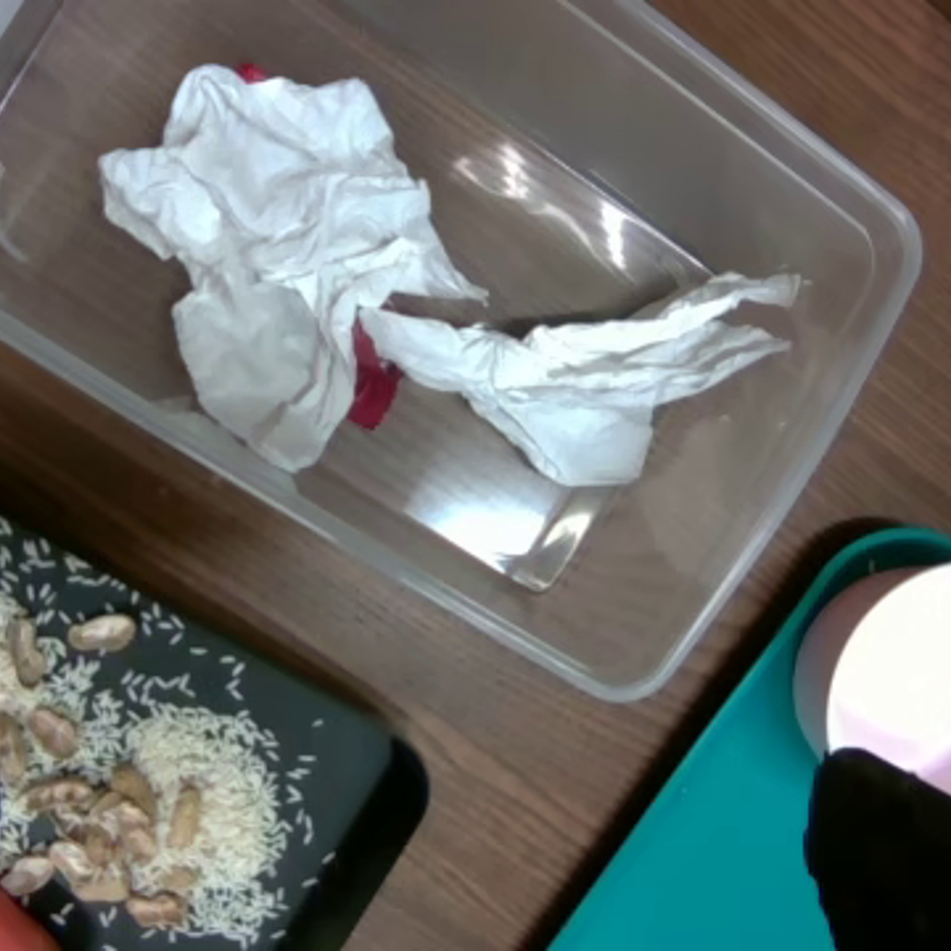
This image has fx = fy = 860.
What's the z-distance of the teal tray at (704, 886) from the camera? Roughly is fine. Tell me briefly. Depth: 385 mm.
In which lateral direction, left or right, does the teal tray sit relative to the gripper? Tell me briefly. It's right for the teal tray.
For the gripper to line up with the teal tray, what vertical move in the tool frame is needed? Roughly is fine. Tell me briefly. Just 263 mm down.
